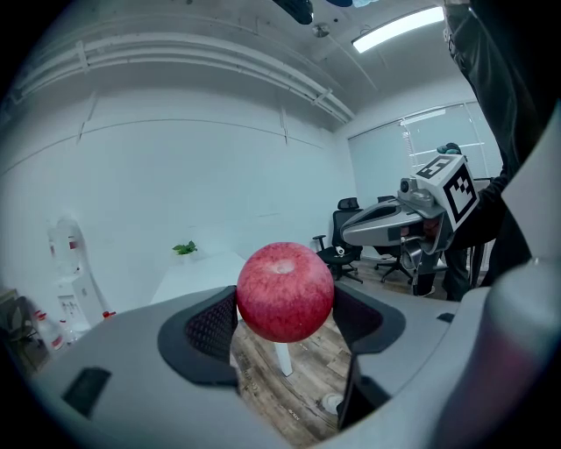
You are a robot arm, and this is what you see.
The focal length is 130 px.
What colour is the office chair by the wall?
The office chair is black.
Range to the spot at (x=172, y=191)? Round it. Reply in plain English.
The spot at (x=172, y=191) is at a depth of 96 cm.
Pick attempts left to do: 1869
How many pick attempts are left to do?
There are 1869 pick attempts left to do.
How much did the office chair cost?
Can't tell from the photo.
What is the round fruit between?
It is between the two dark jaws of the gripper.
